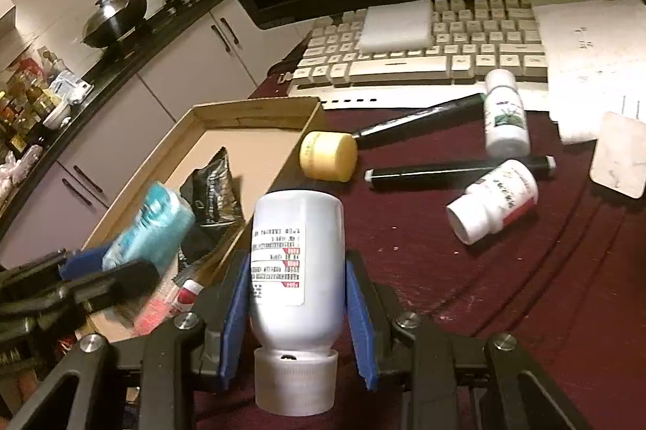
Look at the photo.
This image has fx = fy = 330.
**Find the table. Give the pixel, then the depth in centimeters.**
x=565, y=292, 13.4cm

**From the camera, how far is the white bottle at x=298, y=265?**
10.2cm.

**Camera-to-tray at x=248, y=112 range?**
36.9cm.

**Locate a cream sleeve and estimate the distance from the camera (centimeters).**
Not in this picture.

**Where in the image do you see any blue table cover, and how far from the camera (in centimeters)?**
Can't see any blue table cover.

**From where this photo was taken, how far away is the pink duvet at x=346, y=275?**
No pink duvet in this image.

